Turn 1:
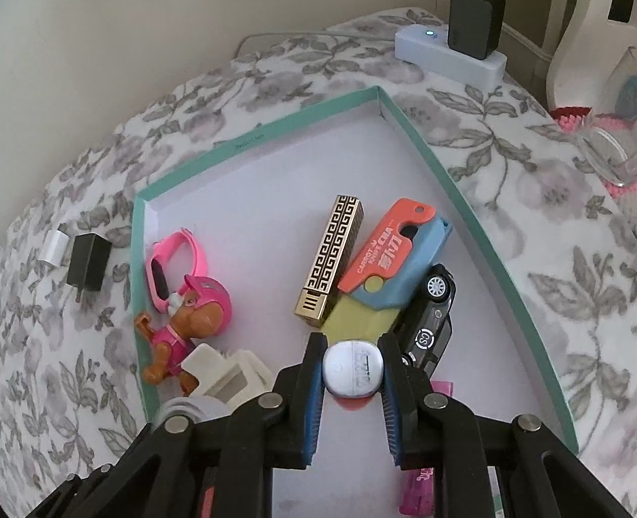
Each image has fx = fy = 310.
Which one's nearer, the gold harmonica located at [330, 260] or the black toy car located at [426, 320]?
black toy car
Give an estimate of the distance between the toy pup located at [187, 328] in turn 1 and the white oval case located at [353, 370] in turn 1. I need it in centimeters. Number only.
11.3
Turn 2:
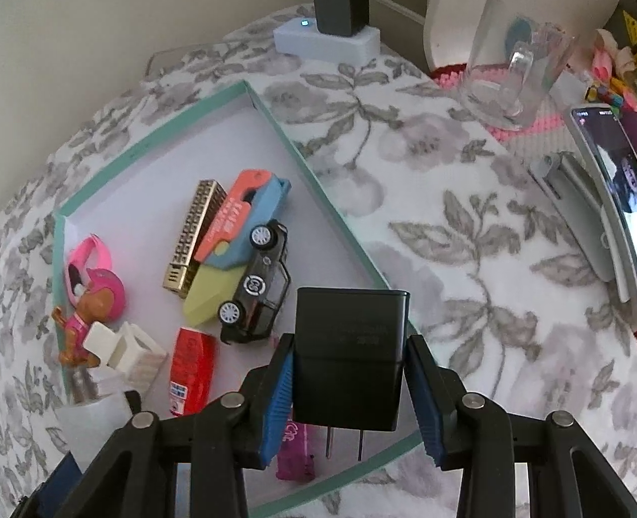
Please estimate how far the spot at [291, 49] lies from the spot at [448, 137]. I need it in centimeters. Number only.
20.4
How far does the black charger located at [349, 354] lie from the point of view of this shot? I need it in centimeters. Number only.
10.1
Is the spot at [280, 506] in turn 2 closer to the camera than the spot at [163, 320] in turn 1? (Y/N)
Y.
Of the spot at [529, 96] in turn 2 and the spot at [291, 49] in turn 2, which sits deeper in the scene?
spot at [291, 49] in turn 2
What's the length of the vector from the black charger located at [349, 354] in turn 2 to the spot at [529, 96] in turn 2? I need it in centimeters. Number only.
25.6
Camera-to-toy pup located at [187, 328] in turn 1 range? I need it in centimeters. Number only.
16.7
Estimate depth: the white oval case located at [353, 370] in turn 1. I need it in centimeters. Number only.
9.6
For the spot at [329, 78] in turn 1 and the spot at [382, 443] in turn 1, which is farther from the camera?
spot at [329, 78] in turn 1
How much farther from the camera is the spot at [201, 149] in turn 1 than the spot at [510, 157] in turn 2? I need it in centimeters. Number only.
8.4
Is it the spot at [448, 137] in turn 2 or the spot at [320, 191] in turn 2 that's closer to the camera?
spot at [320, 191] in turn 2
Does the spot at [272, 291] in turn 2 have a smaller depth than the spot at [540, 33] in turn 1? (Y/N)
Y.
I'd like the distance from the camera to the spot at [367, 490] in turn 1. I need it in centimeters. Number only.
13.8
